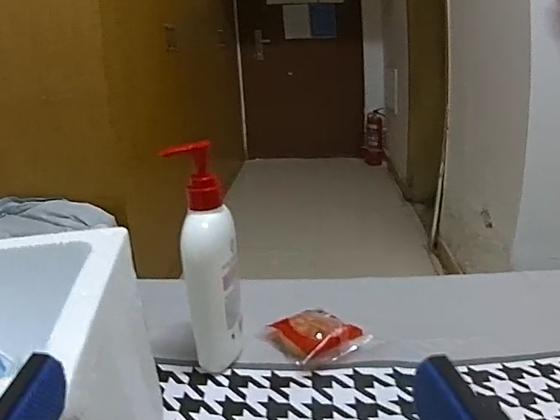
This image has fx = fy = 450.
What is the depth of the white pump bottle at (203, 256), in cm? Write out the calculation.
True size ~ 4.9 cm
Edges: (180, 261), (237, 251)
Size in the image = sqrt((237 - 180)**2 + (261 - 251)**2) = 58 px
Depth = focal length * true size / size in the image = 450 * 4.9 / 58 = 38.0 cm
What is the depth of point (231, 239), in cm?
37.0
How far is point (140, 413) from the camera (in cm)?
26.5
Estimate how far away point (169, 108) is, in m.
1.98
